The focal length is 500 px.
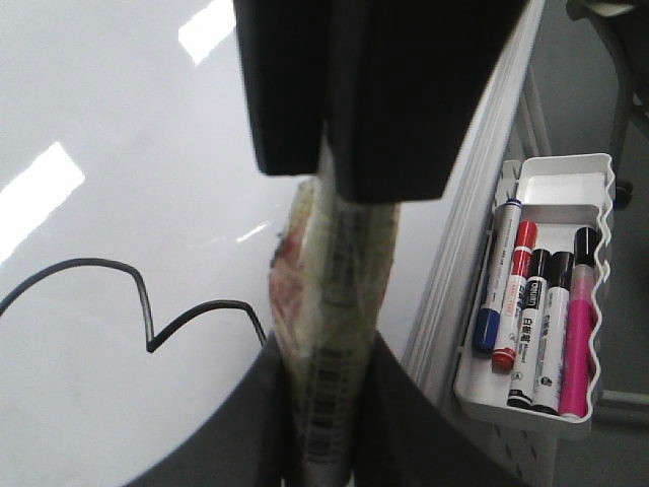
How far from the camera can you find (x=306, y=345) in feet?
0.302

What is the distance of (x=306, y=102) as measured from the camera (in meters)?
0.086

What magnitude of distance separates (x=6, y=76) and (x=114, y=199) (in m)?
0.071

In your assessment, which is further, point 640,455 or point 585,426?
point 640,455

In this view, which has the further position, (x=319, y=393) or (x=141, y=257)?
(x=141, y=257)

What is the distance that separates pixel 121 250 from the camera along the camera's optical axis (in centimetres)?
19.1

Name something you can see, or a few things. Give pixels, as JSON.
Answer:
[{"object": "white tray", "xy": [592, 202]}]

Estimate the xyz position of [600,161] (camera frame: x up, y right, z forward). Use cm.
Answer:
(6.5, 29.1, 53.2)

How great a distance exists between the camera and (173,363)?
0.177 metres

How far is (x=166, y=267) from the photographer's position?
7.62 inches

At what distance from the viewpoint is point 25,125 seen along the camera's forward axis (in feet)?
0.663

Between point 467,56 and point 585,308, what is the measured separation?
1.188 ft

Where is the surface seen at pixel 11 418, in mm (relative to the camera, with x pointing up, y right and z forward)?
(-59, -95, 153)

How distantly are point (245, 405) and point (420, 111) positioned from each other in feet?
0.171

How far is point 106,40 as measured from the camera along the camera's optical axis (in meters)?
0.239

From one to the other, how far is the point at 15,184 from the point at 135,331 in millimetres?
73

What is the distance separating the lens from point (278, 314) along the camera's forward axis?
0.100 metres

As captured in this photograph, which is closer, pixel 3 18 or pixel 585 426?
pixel 3 18
